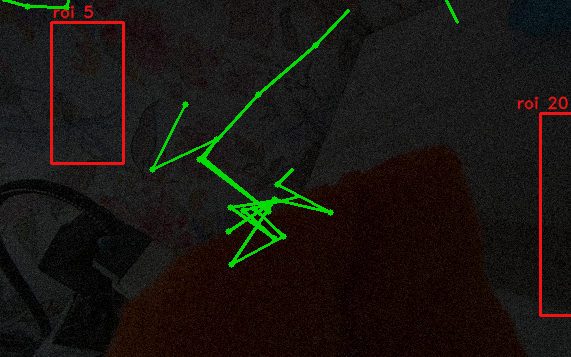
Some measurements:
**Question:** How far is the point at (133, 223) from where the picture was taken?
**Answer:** 0.719 m

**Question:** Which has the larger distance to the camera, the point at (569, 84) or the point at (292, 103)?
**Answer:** the point at (292, 103)

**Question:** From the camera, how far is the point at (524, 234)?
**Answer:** 0.271 m

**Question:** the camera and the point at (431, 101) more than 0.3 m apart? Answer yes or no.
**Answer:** yes

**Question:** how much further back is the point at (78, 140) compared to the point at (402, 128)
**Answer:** 0.126 m

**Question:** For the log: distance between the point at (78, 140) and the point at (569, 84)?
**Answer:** 0.855 m

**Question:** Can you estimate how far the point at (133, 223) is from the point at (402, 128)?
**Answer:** 0.663 m

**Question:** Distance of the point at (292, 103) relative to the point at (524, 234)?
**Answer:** 0.627 m

